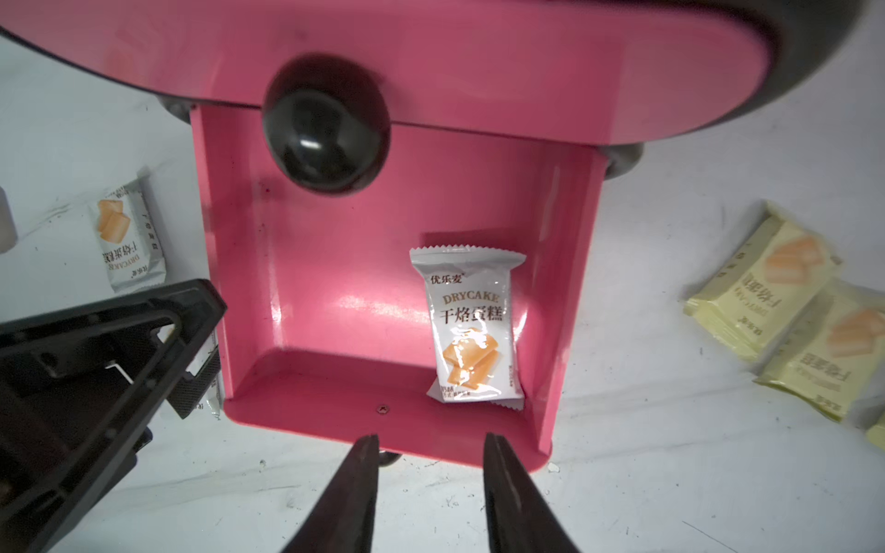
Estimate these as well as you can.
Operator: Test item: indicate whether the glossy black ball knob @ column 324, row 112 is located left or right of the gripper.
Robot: left
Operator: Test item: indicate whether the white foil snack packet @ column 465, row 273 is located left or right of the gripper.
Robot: right
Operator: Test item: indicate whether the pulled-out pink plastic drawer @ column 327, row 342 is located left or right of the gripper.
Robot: left
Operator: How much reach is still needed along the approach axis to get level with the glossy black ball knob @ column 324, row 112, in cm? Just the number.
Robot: 1.7
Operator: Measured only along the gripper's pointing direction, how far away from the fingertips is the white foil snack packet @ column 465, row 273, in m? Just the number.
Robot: 0.084
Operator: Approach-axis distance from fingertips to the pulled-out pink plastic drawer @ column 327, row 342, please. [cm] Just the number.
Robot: 9.3
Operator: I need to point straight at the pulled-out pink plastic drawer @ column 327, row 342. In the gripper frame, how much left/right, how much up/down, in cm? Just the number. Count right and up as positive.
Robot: [-6.8, -3.2]
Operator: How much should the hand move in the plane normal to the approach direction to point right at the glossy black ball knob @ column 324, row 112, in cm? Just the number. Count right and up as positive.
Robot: [-2.6, 8.8]
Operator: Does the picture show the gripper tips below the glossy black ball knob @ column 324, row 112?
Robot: yes
